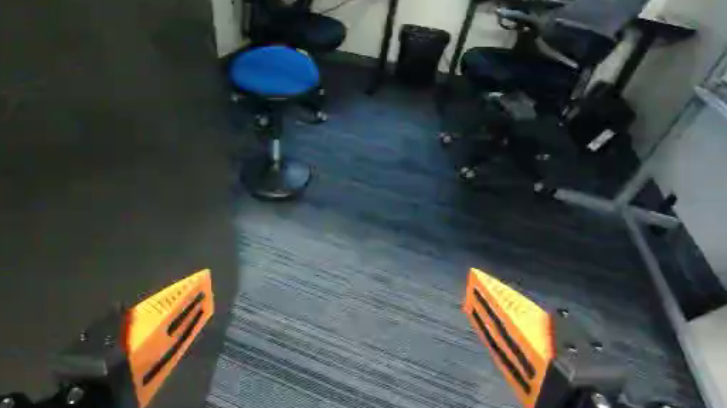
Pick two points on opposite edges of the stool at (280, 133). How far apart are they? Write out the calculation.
Physical size: about 59.1 cm
Edges: (271, 47), (288, 198)
Apparent size = sqrt((288 - 271)^2 + (198 - 47)^2) = 152 px
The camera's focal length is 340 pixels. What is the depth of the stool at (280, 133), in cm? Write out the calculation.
Distance from the camera = focal length * physical size / apparent size = 340 * 59.1 / 152 = 132.2 cm
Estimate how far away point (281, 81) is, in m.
1.192
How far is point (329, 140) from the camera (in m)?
1.948
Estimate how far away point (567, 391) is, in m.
0.109
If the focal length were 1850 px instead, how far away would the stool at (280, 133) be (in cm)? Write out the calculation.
Distance from the camera = focal length * physical size / apparent size = 1850 * 59.1 / 152 = 719.3 cm
